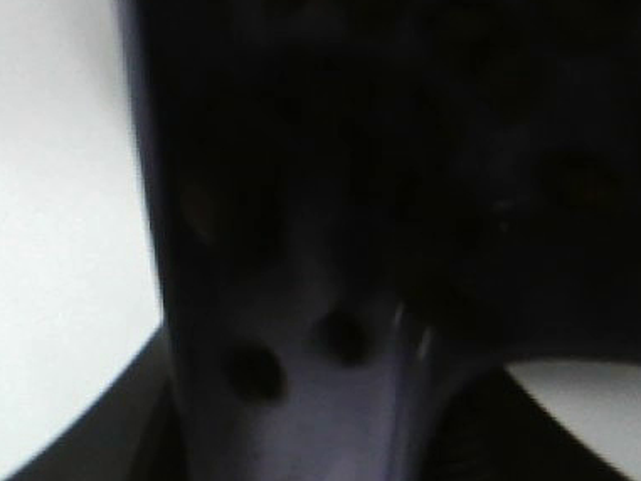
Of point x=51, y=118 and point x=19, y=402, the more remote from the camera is point x=19, y=402.
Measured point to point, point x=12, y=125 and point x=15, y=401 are 7.7 centimeters apart.
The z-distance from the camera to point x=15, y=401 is 17.8 centimeters.
